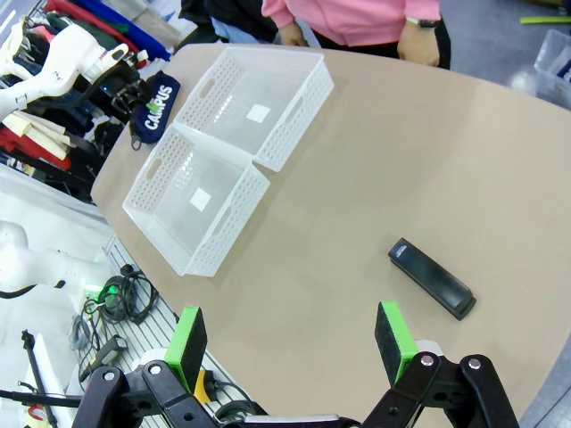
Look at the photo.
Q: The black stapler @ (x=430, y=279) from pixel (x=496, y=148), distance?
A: 0.210 m
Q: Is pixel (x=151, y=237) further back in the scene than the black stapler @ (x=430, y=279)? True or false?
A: True
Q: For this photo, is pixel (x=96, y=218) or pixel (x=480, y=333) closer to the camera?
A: Pixel (x=480, y=333)
